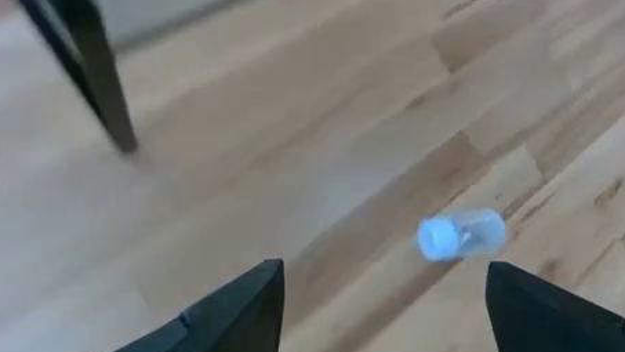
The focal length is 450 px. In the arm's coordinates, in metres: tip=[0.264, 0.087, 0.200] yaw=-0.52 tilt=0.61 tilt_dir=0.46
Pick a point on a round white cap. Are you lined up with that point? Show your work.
Round white cap: pixel (438, 229)
Spot straight below the gripper: (255, 276)
Gap right in the picture ≈ 0.132 m
Gap up in the picture ≈ 0.034 m
Picture right, in the arm's axes = (cos(yaw), sin(yaw)) = (cos(-0.52), sin(-0.52)) = (0.868, -0.497)
Picture up, in the arm's axes = (-sin(yaw), cos(yaw)) = (0.497, 0.868)
Move = gap right × picture right + gap up × picture up = 0.132 × (0.868, -0.497) + 0.034 × (0.497, 0.868) = (0.131, -0.036) m
Target = tip + move = (0.264, 0.087) + (0.131, -0.036) = (0.395, 0.051) m
Distance to move = √(0.131² + (-0.036)²) = 0.136 m
Lined up (within 0.02 m)? 0.136 ≥ 0.02, so no
